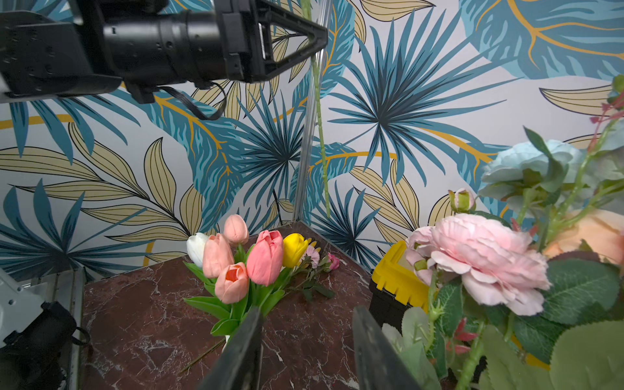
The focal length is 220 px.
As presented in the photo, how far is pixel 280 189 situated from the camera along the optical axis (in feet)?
3.138

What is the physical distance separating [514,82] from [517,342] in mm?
538

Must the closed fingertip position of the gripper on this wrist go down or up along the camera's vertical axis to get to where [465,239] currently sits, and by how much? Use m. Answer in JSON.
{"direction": "up", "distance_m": 0.019}

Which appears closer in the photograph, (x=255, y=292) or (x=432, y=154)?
(x=255, y=292)

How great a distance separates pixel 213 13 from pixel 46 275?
0.750 metres

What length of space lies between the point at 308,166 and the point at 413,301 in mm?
637

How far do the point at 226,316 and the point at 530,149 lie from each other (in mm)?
358

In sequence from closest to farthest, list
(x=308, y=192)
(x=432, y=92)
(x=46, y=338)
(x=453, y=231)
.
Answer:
(x=453, y=231)
(x=46, y=338)
(x=432, y=92)
(x=308, y=192)

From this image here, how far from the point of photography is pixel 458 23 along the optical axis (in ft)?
1.748

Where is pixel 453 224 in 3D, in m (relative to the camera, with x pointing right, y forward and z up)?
(0.110, 0.164, -0.023)

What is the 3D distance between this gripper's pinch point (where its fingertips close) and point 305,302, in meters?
0.558

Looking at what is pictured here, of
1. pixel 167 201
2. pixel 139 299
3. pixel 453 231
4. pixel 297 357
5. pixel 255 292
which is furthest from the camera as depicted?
pixel 167 201

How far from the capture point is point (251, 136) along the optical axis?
0.778 metres

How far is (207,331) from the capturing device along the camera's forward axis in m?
0.492

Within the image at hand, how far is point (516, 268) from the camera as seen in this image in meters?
0.143

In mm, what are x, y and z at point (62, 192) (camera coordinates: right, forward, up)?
(-578, 518, -1)

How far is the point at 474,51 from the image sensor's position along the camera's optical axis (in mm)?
518

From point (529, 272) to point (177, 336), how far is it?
58.9 cm

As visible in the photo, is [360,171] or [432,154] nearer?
[432,154]

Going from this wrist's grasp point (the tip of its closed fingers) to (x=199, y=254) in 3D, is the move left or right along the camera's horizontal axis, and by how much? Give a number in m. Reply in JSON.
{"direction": "left", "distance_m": 0.130}

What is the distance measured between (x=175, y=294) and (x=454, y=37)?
928 mm

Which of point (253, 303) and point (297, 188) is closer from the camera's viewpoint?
point (253, 303)

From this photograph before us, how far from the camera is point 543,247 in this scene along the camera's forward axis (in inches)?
6.52

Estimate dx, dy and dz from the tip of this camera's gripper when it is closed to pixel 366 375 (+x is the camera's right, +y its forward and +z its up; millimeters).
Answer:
(20, -18, -9)

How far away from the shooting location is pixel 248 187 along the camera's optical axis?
843 millimetres

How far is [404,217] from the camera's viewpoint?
68.6 centimetres

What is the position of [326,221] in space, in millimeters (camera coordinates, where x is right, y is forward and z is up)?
(85, 931, -116)
